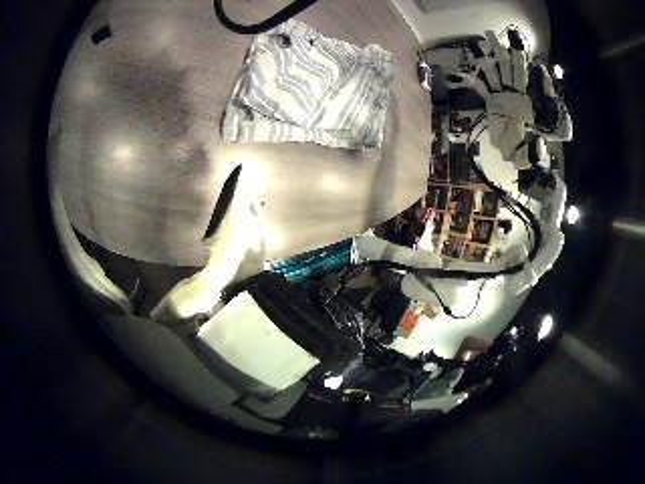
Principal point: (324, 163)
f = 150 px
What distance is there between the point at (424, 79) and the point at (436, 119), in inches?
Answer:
75.9 inches.
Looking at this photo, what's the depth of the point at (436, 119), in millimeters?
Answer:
2146 millimeters.
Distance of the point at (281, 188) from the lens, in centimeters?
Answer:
26.6 centimeters.
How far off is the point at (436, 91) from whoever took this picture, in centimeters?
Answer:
148.2 centimeters.
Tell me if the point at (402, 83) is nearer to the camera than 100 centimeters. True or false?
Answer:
True.
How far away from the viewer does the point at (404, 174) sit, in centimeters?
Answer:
60.9 centimeters.
